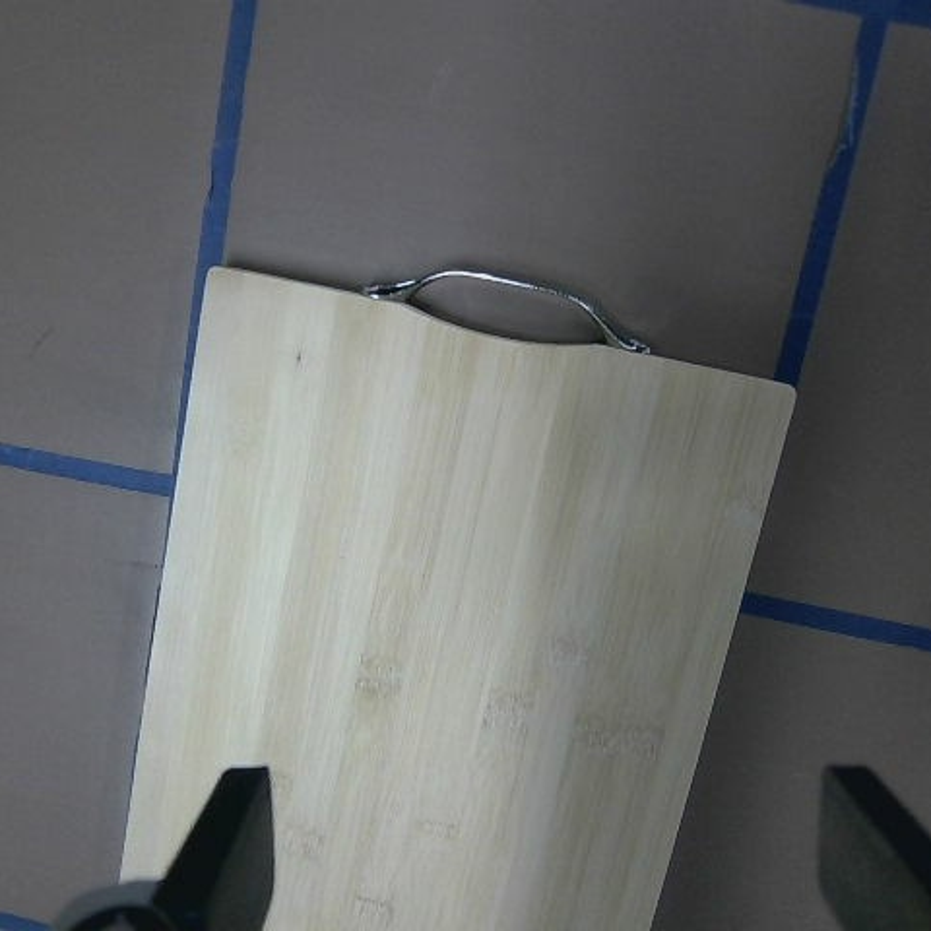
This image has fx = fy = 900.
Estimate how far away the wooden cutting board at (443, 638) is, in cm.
38.3
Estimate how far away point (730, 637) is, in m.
0.374
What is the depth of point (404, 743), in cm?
39.2
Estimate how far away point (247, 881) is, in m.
0.132
